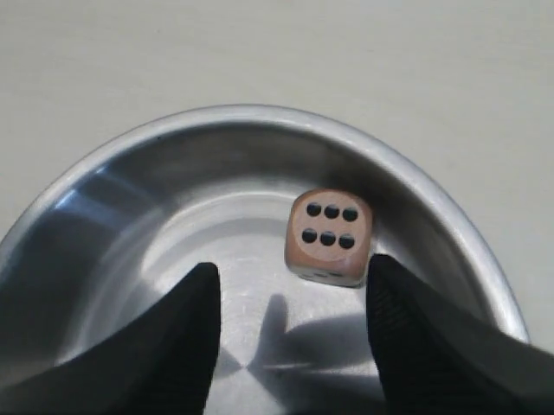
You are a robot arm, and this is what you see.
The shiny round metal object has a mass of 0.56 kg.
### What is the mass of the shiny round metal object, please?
0.56 kg

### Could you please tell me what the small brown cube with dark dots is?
A die

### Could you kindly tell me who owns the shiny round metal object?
I'm sorry, but I can't tell from the photo who owns it.

### The spot at pixel (x=472, y=297) vs the spot at pixel (x=270, y=322): is the first one nearer the camera? (yes/no)
yes

### Give the depth of the die at (x=331, y=233) relative to the camera. Answer in millimetres. Digits only.
143

### For this image, determine the depth of the spot at pixel (x=428, y=232). Answer in millimetres. Digits only.
132

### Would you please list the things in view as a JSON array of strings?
["die", "metal bowl", "black gripper fingers", "pale surface"]

### What's the depth of the spot at pixel (x=200, y=358) in this frame in millimetres? Digits only.
97

